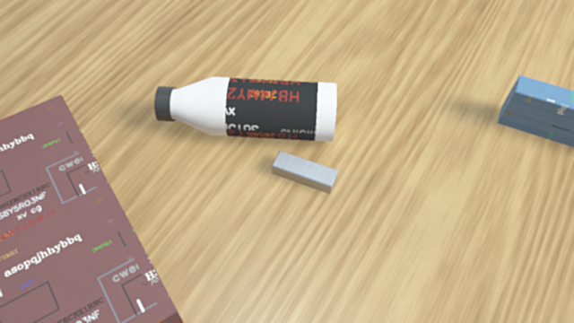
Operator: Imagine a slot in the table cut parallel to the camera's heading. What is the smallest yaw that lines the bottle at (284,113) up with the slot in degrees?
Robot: 88 degrees
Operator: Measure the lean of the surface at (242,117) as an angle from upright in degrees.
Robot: 31 degrees
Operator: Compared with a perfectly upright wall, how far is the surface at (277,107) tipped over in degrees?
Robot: 55 degrees
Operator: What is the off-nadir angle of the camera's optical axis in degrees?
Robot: 34 degrees
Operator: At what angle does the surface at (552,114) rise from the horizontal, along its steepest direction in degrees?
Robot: 90 degrees
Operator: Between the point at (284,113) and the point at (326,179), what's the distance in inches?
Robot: 2.5 in
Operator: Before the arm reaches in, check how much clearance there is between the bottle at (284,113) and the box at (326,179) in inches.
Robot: 0.4 in
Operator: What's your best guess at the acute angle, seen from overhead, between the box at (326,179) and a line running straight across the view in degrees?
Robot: 22 degrees
